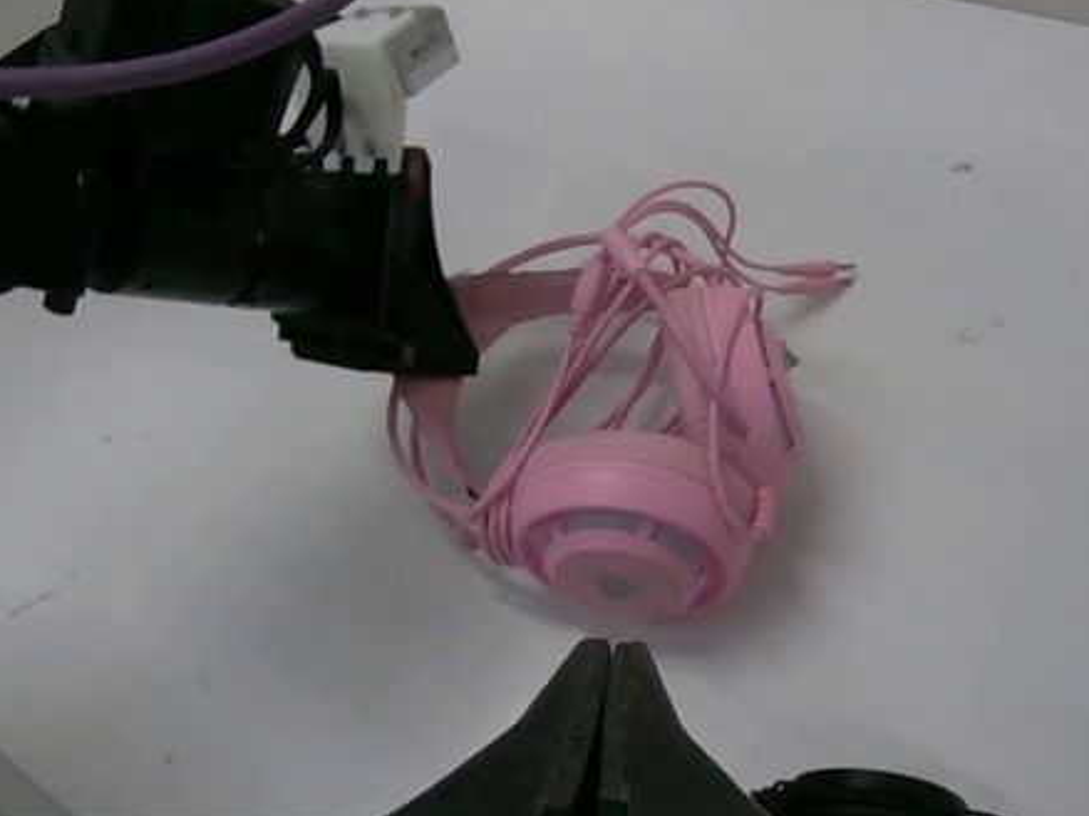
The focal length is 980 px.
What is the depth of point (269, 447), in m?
0.548
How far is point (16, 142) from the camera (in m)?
0.288
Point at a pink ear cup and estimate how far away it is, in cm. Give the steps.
Pixel: (618, 527)
Edge pixels: (513, 493), (749, 552)
Size in the image = √((749 − 513)² + (552 − 493)²) = 243 px
Real size ≈ 9.9 cm
Distance from the camera = focal length × real size / size in the image = 980 × 9.9 / 243 = 39.9 cm
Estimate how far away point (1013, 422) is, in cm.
47.3
